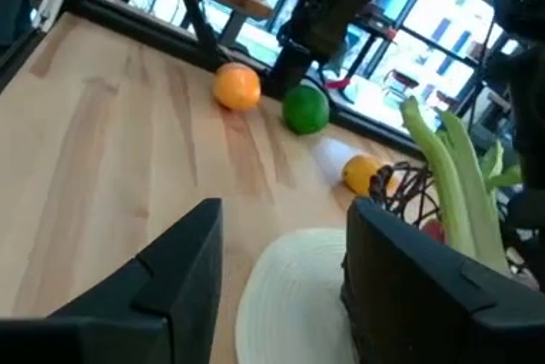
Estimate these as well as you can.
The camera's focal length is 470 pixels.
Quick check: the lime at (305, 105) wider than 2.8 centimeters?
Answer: yes
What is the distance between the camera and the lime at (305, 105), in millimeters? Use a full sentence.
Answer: The distance between the lens and the lime at (305, 105) is 687 millimeters.
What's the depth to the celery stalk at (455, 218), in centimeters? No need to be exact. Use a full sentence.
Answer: Measured from the camera, the celery stalk at (455, 218) is 38 centimeters away.
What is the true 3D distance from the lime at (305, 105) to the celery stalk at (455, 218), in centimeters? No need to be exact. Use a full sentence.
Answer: The distance of the lime at (305, 105) from the celery stalk at (455, 218) is about 34 centimeters.
